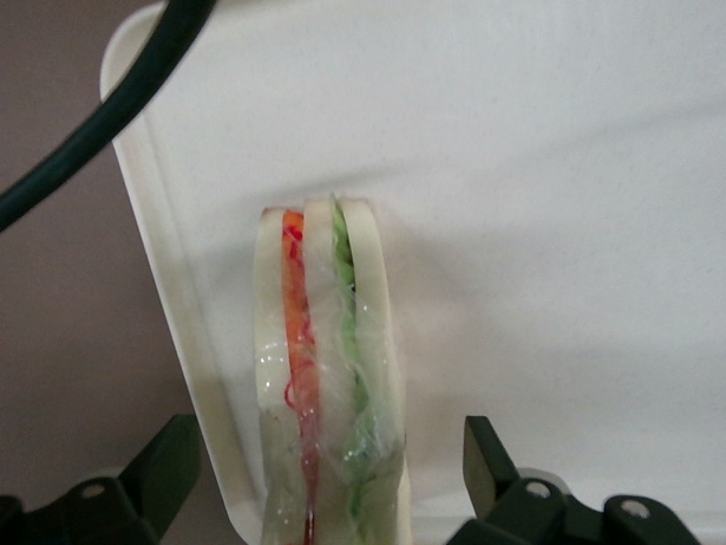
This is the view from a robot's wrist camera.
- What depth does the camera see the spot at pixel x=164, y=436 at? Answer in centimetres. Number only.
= 13.1
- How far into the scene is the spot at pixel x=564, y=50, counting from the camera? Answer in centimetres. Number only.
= 16.4
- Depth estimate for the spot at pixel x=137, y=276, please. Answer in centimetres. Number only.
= 22.6
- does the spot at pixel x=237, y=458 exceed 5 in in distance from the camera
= Yep.
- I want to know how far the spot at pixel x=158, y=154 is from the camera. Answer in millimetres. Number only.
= 203
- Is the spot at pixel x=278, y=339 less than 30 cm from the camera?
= Yep.
